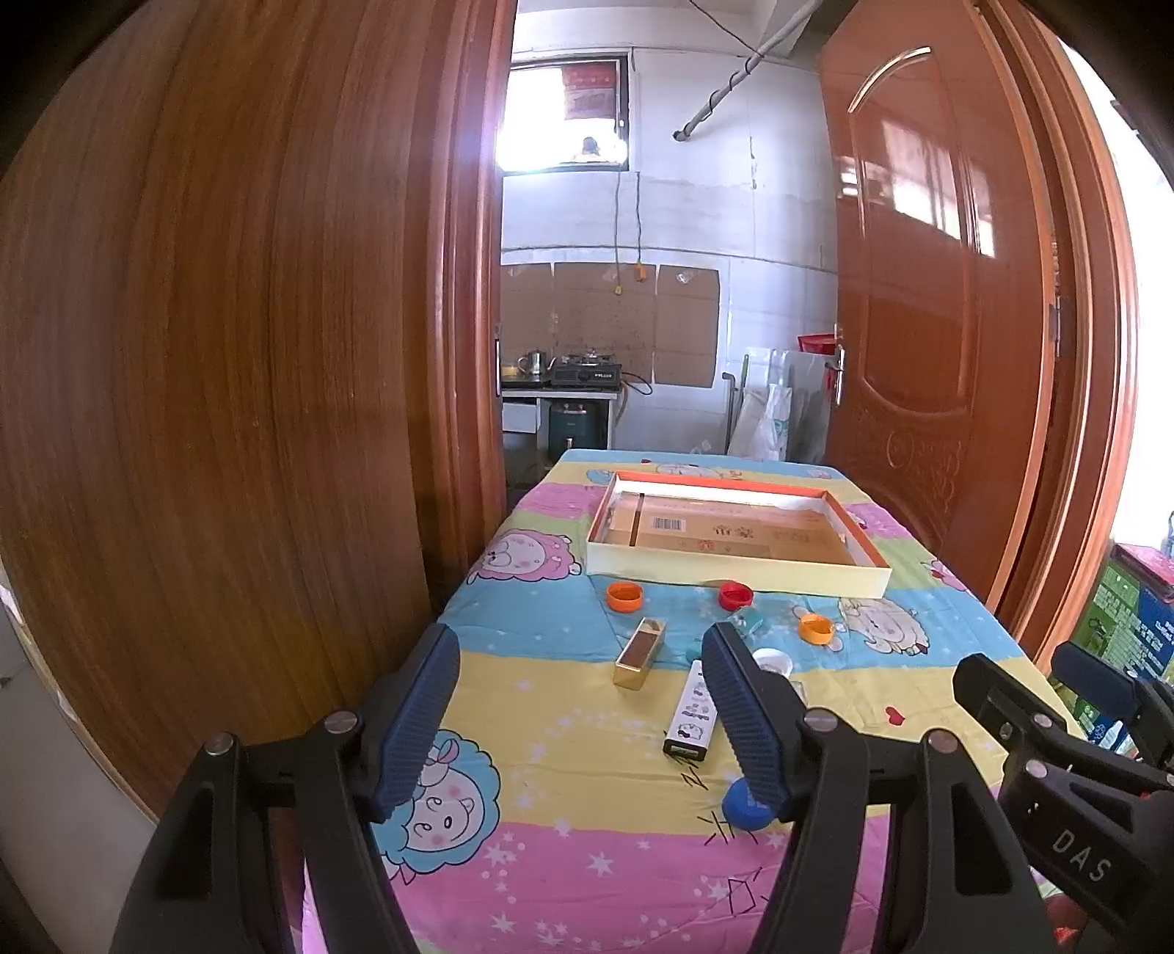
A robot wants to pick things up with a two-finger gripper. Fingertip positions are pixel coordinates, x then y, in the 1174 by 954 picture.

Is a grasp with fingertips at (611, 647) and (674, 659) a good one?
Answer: Yes

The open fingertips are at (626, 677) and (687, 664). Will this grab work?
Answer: No

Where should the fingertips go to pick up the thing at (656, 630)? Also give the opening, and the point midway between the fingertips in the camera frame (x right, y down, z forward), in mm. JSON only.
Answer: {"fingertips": [[614, 648], [669, 664]], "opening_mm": 40, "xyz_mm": [40, 99, 298]}

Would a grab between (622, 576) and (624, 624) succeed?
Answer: No

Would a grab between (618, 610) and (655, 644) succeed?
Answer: No

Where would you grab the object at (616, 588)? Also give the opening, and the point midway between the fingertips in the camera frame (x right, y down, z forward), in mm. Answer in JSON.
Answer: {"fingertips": [[594, 597], [655, 601]], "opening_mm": 51, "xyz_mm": [34, 71, 367]}

